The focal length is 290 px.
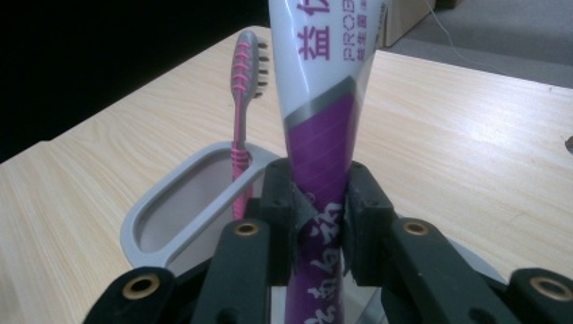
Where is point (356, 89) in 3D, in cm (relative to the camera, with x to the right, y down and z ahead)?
(2.0, -2.0, 8.1)

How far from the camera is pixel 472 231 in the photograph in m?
0.218

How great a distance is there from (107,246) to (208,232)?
7.68 inches

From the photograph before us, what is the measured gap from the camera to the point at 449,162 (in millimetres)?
263

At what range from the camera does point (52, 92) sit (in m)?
0.524

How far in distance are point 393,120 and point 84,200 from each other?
0.346 m

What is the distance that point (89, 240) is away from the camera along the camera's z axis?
0.914 feet

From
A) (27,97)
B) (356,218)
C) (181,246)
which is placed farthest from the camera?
(27,97)

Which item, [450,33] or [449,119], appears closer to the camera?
[449,119]

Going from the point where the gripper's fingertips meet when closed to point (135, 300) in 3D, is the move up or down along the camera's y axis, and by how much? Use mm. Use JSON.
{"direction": "down", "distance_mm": 17}

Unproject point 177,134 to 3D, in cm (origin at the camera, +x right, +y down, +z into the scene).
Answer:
(-13.4, -3.6, 36.6)

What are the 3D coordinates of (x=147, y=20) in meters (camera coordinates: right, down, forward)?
(-0.273, -0.284, 0.580)

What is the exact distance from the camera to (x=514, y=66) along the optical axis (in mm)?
1301

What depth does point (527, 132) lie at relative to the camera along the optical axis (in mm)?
270

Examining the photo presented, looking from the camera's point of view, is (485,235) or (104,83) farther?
(104,83)

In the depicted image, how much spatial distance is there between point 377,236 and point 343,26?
0.055 metres

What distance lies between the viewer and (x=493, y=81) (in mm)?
328

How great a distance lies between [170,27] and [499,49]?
1.526 metres

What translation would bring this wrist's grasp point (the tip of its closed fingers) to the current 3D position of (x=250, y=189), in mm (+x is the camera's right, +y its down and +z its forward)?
(-27, 6, 39)

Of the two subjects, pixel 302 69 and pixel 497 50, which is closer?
pixel 302 69

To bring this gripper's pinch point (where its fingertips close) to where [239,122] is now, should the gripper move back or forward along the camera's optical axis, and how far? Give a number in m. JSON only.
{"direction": "forward", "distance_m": 0.028}

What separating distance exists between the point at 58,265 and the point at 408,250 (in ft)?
1.043

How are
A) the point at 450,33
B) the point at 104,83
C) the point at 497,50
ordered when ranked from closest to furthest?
the point at 104,83 < the point at 497,50 < the point at 450,33

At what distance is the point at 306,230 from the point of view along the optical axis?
0.289 ft

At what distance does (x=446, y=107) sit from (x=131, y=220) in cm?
31.5

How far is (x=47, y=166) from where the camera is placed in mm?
368

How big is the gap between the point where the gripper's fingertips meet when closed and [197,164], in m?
0.073
